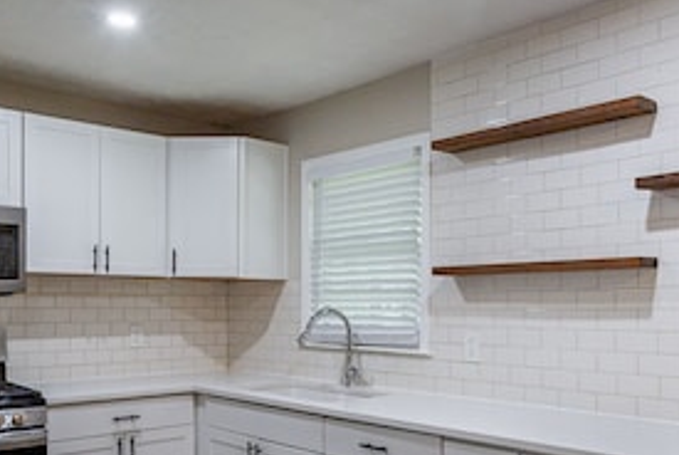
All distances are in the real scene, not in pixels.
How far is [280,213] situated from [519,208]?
5.33 feet

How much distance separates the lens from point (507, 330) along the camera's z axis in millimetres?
3135

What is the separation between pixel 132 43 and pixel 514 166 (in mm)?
1747

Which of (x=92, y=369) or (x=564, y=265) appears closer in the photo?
(x=564, y=265)

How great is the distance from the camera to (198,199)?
13.7 feet

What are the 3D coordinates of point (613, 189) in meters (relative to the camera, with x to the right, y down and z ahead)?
(1.03, -0.13, 2.84)

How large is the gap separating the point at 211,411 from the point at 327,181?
1.40 meters

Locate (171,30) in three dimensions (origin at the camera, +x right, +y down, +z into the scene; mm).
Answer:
(-706, -807, 3201)

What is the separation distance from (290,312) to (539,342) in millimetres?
1681

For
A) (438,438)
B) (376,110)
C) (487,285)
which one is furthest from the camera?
(376,110)

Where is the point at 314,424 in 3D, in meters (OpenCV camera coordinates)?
(-0.11, 0.84, 3.07)

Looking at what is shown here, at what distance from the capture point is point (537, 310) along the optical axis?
303 cm

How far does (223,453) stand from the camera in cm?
362

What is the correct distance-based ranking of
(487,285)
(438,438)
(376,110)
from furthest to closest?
(376,110) > (487,285) > (438,438)

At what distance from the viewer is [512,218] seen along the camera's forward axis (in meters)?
3.17

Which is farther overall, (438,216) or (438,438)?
(438,216)

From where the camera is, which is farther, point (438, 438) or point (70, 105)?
point (70, 105)

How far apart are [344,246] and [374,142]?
57cm

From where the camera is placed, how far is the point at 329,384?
3870mm

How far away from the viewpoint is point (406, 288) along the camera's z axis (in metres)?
3.64

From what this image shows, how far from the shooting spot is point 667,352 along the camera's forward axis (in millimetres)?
2599

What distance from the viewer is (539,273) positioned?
2.99 meters

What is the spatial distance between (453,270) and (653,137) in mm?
954
